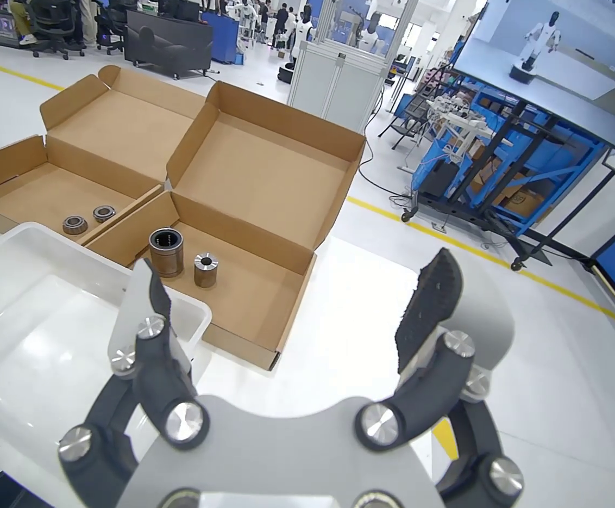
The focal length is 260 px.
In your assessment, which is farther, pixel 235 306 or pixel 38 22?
pixel 38 22

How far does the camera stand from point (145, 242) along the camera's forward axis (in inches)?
17.60

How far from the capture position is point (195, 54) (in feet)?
9.339

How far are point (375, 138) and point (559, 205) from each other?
2139 millimetres

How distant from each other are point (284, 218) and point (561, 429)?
161.0 cm

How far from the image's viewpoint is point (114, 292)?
35.9 centimetres

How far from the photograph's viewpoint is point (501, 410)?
111.2cm

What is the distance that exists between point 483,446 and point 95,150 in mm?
708

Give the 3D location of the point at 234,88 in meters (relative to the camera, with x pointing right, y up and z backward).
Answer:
(-0.144, 0.323, -0.482)

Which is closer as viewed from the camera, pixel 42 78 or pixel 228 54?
pixel 42 78

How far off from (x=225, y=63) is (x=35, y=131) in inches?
143.23

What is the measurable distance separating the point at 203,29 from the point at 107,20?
129.9 centimetres

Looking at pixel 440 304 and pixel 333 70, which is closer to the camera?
pixel 440 304

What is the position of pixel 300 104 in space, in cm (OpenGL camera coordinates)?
(-8.8, 165.3, -278.6)

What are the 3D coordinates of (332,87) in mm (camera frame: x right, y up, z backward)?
(247, 1719, -2598)

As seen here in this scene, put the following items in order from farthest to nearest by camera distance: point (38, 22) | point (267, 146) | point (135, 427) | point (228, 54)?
point (228, 54) > point (38, 22) > point (267, 146) > point (135, 427)

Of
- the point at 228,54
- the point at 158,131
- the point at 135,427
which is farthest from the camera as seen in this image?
the point at 228,54

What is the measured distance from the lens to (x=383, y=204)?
85.18 inches

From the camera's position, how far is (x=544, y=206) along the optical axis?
212.1cm

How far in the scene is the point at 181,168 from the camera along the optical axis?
479 millimetres

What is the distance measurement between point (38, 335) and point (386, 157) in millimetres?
3251

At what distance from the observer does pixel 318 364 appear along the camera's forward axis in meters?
0.413

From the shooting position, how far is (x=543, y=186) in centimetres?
218.5
